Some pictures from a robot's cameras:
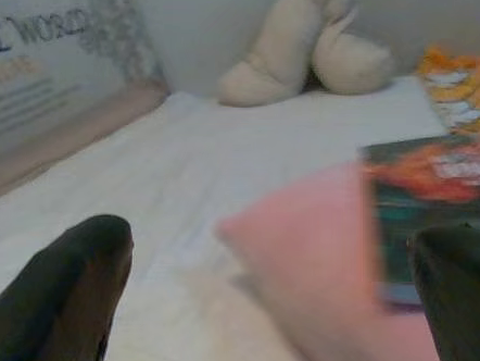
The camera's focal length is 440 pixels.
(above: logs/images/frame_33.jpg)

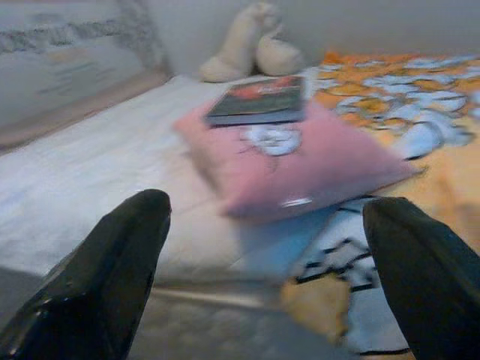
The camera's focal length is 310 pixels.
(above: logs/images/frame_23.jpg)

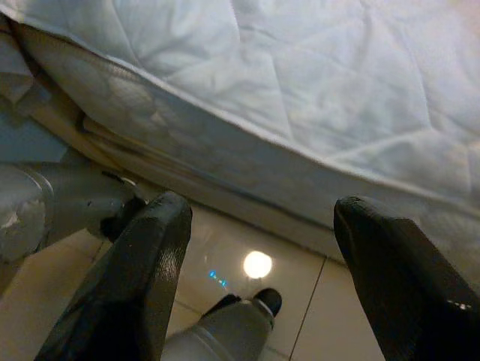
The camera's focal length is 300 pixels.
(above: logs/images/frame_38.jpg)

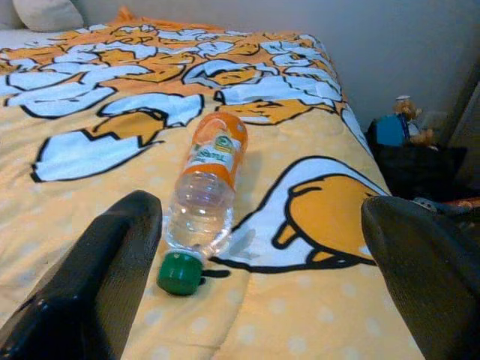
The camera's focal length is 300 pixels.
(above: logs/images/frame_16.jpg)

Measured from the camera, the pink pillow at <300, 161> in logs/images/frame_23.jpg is 37.0 centimeters away.
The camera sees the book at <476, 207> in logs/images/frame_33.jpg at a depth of 26.5 centimeters.
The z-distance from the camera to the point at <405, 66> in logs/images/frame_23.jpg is 114.9 centimeters.
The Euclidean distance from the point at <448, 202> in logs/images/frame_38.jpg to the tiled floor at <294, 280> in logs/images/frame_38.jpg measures 50.6 centimeters.
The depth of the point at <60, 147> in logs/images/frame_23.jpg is 86.2 centimeters.
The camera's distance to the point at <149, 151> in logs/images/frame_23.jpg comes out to 73.2 centimeters.
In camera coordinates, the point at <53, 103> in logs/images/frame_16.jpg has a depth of 44.7 centimeters.
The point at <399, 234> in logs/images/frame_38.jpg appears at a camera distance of 7.1 centimeters.
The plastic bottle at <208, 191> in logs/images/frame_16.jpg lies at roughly 24.7 centimeters from the camera.
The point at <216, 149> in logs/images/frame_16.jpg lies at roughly 27.1 centimeters from the camera.
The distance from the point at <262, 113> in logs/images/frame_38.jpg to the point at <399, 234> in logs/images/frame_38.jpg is 23.7 centimeters.
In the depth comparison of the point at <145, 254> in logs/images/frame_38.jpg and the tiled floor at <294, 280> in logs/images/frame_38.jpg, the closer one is the point at <145, 254> in logs/images/frame_38.jpg.
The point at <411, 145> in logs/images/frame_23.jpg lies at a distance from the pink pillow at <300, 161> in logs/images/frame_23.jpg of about 22.2 centimeters.
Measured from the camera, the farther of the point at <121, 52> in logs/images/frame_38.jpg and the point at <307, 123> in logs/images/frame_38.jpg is the point at <121, 52> in logs/images/frame_38.jpg.
